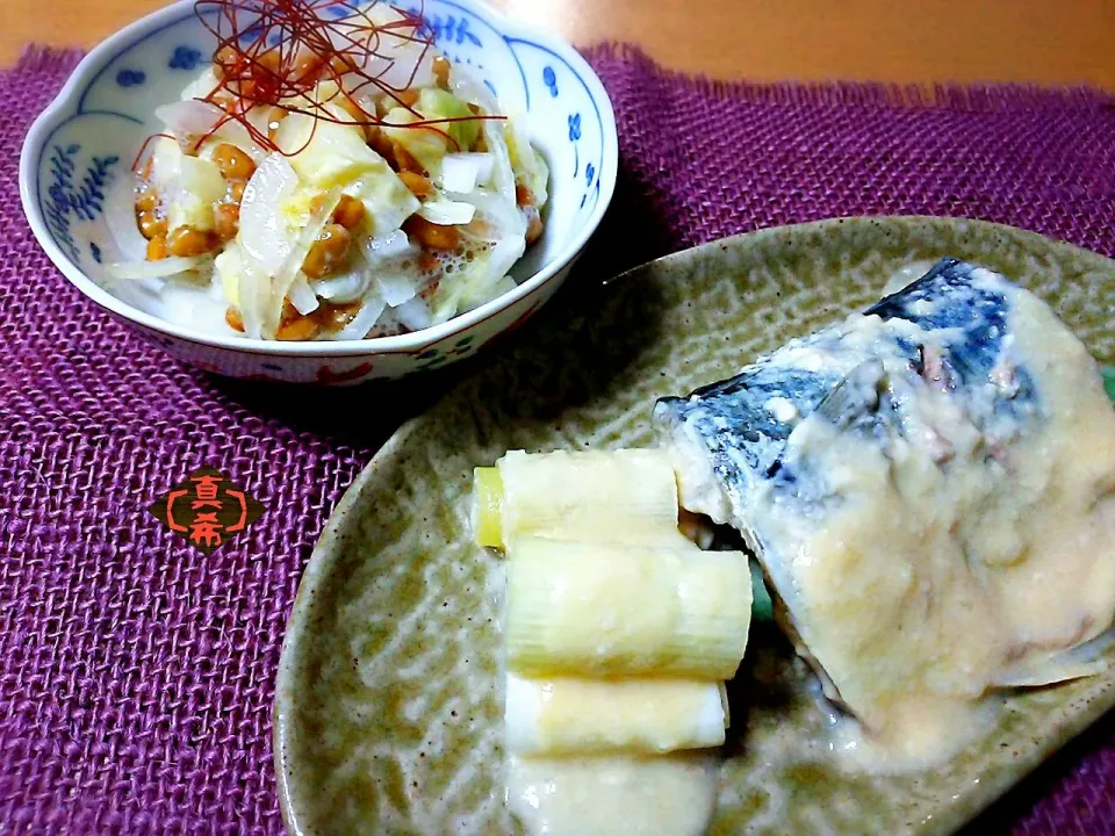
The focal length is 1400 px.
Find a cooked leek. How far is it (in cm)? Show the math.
Location: (624, 610)
Edges: (508, 603), (749, 617)
Apparent size = sqrt((749 - 508)^2 + (617 - 603)^2) = 241 px
Physical size: about 4.4 cm
Depth = focal length * physical size / apparent size = 1400 * 4.4 / 241 = 25.6 cm
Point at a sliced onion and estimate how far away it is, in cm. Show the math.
Location: (295, 262)
Edges: (261, 332), (335, 188)
Apparent size = sqrt((335 - 261)^2 + (332 - 188)^2) = 162 px
Physical size: about 3.3 cm
Depth = focal length * physical size / apparent size = 1400 * 3.3 / 162 = 28.5 cm
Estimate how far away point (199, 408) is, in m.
0.31
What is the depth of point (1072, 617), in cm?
27.3
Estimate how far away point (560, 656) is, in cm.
25.4
